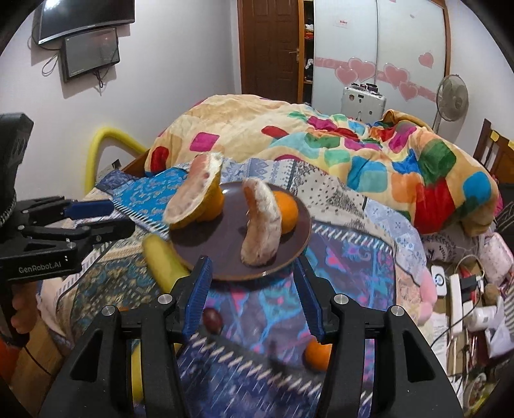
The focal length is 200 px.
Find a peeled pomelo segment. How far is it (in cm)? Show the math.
Position in the image: (261, 241)
Edge pixels: (260, 265), (262, 181)
Size in pixels = √((262 - 260)² + (265 - 181)²) = 84 px
True size ≈ 9.2 cm
Depth = focal length × true size / size in pixels = 200 × 9.2 / 84 = 21.9 cm
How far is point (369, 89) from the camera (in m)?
1.20
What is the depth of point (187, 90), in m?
1.59
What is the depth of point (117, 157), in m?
1.12
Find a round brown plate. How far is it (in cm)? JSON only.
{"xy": [218, 238], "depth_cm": 26.1}
